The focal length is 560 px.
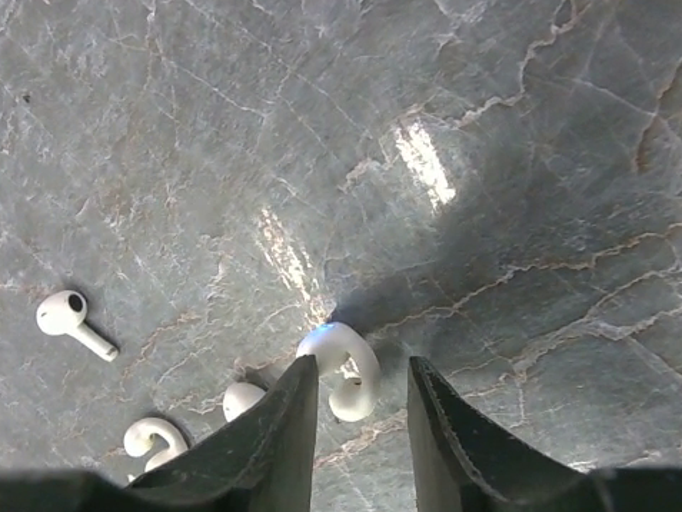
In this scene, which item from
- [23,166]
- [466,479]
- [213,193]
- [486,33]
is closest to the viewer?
[466,479]

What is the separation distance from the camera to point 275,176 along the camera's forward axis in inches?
5.96

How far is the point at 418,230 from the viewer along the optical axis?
0.138m

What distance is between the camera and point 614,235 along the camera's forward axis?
0.116 metres

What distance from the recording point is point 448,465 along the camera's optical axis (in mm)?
77

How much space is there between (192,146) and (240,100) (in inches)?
0.89

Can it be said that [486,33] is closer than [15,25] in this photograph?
Yes

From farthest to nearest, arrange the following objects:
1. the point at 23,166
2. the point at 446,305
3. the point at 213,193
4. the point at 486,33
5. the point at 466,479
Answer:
the point at 23,166 → the point at 213,193 → the point at 446,305 → the point at 486,33 → the point at 466,479

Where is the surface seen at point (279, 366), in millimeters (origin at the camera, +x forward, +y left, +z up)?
(179, 20, -36)

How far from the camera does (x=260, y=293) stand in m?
0.170

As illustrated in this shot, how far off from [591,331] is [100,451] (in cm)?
22.4

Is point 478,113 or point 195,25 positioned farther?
point 195,25

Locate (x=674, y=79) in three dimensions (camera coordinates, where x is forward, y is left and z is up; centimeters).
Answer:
(10.1, -6.1, 3.3)

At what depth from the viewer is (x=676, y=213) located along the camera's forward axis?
109 mm

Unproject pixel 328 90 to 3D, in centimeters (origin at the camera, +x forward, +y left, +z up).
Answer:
(13.5, 0.3, 3.9)

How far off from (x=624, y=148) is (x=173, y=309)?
0.477ft

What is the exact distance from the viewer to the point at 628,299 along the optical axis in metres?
0.120

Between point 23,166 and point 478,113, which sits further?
point 23,166

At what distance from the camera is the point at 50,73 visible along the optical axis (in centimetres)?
17.5

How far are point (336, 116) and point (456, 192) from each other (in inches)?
1.34

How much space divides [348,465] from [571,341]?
90mm

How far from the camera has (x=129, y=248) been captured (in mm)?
190

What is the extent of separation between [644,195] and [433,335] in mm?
62
